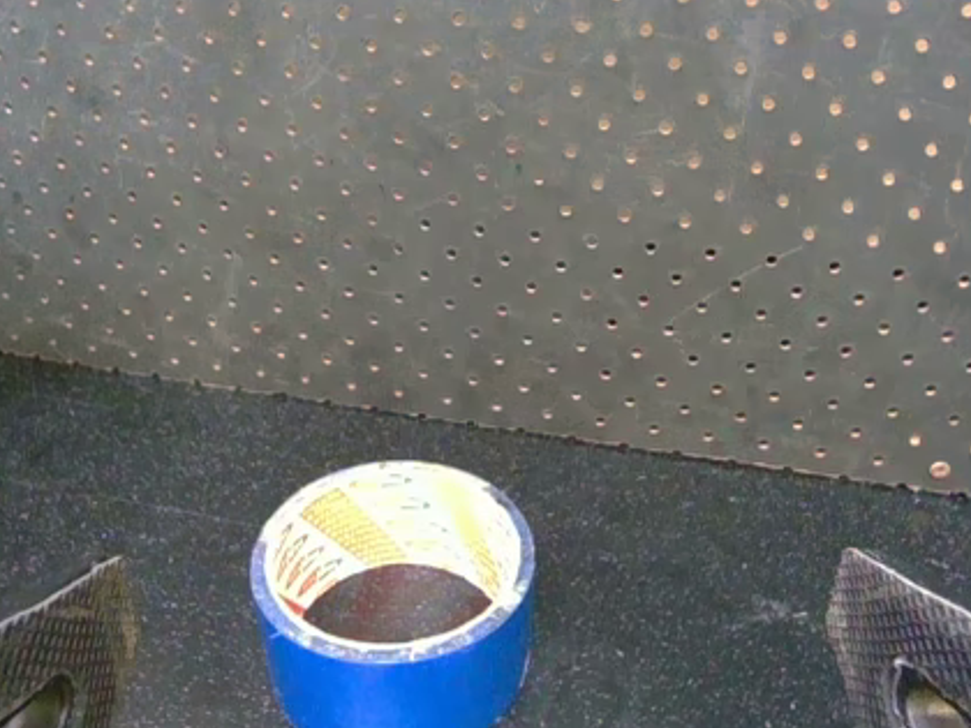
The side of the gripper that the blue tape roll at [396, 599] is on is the left.
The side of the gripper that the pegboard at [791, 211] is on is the right.
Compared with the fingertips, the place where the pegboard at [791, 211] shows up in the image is higher.
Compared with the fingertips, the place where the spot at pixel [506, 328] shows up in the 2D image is higher.
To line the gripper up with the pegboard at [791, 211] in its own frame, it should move 12 centimetres right and 3 centimetres down.
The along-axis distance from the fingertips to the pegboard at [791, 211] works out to 23 centimetres.
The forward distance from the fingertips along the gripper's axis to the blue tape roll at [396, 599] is 13 centimetres.
